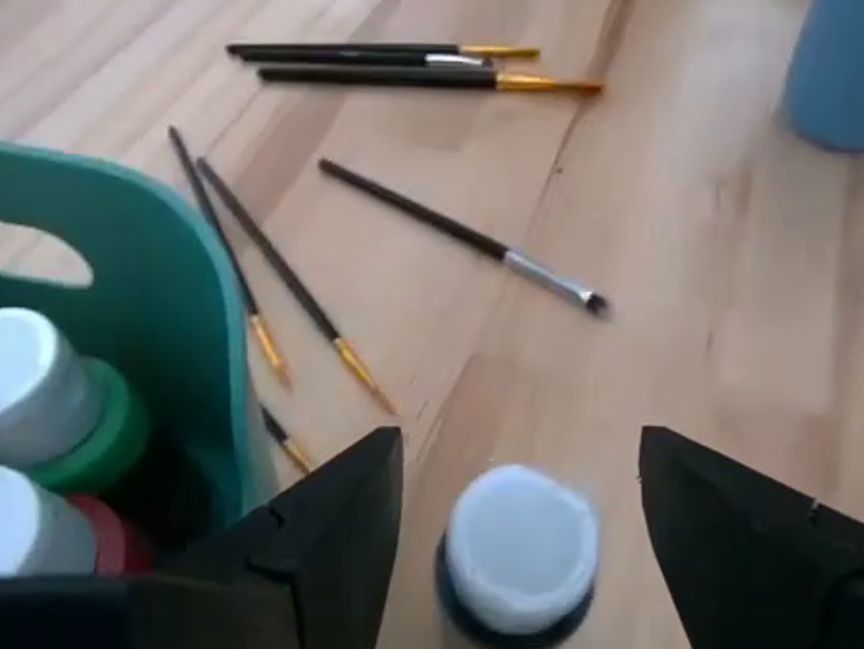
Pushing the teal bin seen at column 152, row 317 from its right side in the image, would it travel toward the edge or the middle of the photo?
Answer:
The edge.
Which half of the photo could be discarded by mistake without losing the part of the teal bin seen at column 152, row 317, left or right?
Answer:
Right.
